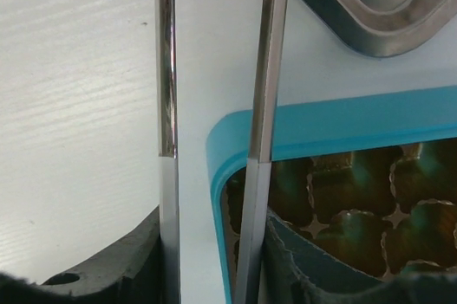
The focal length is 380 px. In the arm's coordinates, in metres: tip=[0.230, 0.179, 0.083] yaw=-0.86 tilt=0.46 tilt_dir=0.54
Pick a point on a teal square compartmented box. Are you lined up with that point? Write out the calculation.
Teal square compartmented box: at (428, 177)
Where the gripper would land: (209, 182)
Error right in the image ~ 0.120 m
Error up in the image ~ -0.012 m
Image right, in the arm's axes = (cos(yaw), sin(yaw)) = (cos(-0.86), sin(-0.86)) = (0.652, -0.758)
Image up, in the arm's axes = (-sin(yaw), cos(yaw)) = (0.758, 0.652)
Move = error right * image right + error up * image up = 0.120 * (0.652, -0.758) + (-0.012) * (0.758, 0.652) = (0.069, -0.099) m
New position = tip + move = (0.230, 0.179) + (0.069, -0.099) = (0.299, 0.080) m
Distance to move = sqrt(0.069**2 + (-0.099)**2) = 0.121 m
Lined up (within 0.02 m)? 0.121 >= 0.02, so no
